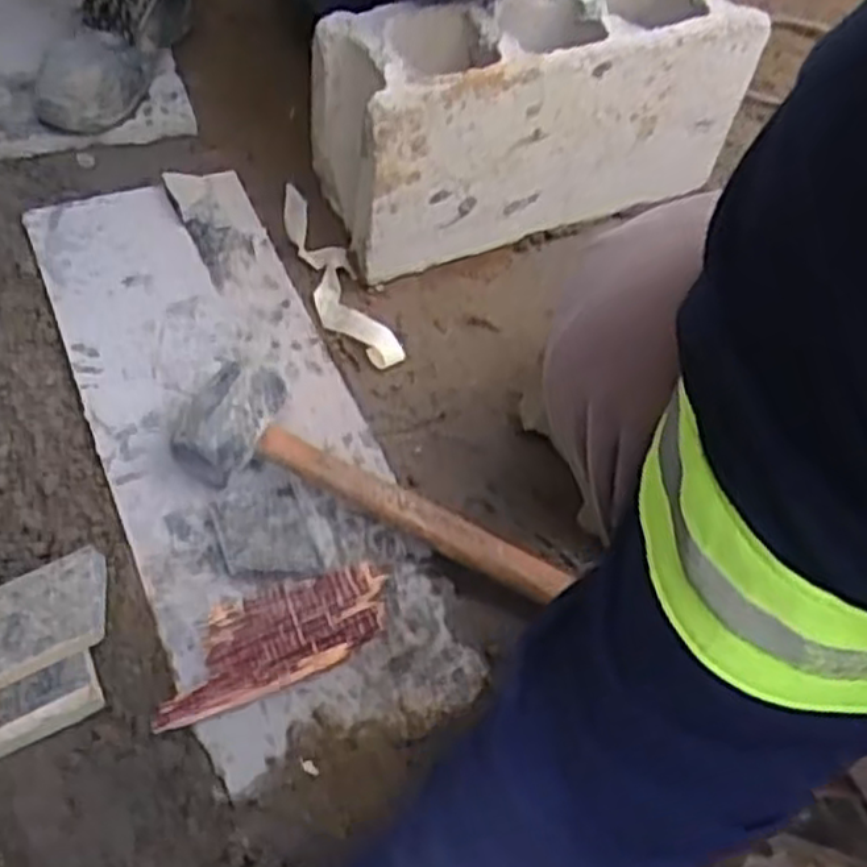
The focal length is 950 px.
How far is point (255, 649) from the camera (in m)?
0.673
